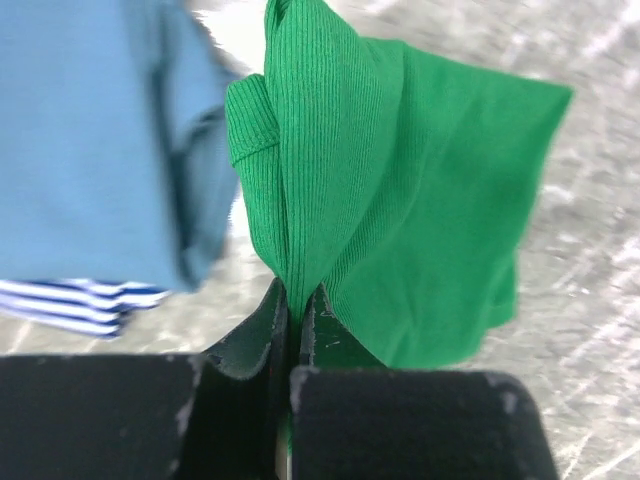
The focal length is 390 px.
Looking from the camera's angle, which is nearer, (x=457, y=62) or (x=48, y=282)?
(x=457, y=62)

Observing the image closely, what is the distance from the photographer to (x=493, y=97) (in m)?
0.22

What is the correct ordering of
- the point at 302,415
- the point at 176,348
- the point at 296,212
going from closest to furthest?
the point at 302,415, the point at 296,212, the point at 176,348

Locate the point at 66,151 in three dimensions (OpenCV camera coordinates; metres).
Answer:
(-0.135, -0.049, 0.207)

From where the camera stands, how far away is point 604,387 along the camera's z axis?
0.954 ft

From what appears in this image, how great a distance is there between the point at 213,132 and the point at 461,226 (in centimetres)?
15.7

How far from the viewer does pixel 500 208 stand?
9.40 inches

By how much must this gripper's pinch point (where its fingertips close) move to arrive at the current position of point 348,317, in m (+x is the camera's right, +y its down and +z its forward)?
(0.022, 0.022, 0.059)

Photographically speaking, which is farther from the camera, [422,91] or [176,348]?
[176,348]

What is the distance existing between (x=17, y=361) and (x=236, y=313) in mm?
247

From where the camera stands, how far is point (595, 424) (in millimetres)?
302

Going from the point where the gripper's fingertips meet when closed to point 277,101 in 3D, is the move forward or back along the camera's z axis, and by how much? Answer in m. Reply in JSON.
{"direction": "back", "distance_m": 0.022}

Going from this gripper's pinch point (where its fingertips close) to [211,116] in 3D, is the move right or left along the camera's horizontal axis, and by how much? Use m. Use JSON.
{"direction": "left", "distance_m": 0.052}

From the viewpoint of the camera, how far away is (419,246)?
0.765 ft

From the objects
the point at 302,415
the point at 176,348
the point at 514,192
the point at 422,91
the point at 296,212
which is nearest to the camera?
the point at 302,415

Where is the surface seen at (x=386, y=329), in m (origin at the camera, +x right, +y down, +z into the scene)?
(0.040, 0.051, 0.229)

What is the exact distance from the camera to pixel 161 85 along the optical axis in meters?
0.20

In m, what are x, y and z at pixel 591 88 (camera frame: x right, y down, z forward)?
(0.160, -0.090, 0.226)

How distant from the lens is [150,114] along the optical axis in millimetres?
199

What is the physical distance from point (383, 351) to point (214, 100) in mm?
166

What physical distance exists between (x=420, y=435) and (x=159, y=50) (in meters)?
0.22

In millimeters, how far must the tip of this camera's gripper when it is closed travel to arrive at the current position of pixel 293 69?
77

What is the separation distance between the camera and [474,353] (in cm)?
27.2

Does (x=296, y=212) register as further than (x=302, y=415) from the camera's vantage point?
Yes

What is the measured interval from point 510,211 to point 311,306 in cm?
17.8

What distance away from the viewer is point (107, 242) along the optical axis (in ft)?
0.70

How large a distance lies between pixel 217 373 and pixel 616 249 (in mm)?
301
